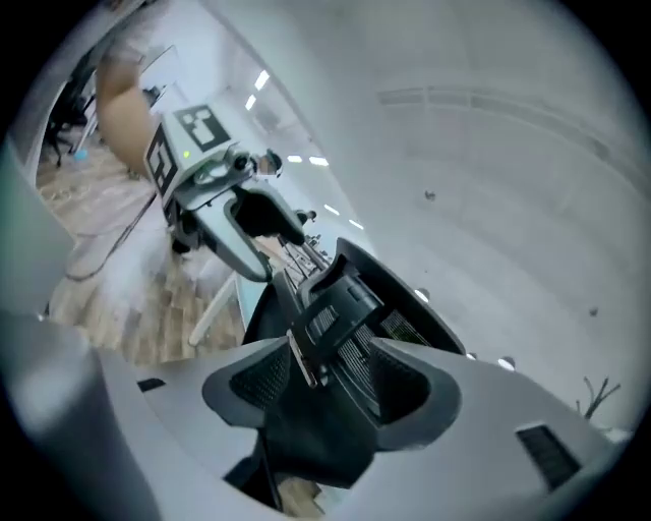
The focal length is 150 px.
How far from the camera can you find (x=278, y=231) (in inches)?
8.54

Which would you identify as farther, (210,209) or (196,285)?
(196,285)

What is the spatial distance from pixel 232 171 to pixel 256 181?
40 millimetres

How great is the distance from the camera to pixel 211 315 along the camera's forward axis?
989 millimetres

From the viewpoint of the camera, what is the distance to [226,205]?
0.140m

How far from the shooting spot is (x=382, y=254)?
18.459ft

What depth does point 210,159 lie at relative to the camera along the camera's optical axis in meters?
0.119

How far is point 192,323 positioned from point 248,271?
1.703m

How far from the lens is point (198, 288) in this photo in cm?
153.2

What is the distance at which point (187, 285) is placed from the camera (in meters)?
1.422

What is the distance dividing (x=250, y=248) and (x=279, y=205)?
0.086m

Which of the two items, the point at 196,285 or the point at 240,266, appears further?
the point at 196,285

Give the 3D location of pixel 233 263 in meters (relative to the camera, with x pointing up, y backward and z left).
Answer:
(-0.002, -0.137, 0.091)

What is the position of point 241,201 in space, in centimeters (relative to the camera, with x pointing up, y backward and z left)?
(7.9, -18.3, 11.3)

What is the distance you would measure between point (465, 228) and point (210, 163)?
4.636 metres

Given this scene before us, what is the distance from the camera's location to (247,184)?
0.560 feet

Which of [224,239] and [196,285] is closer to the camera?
[224,239]
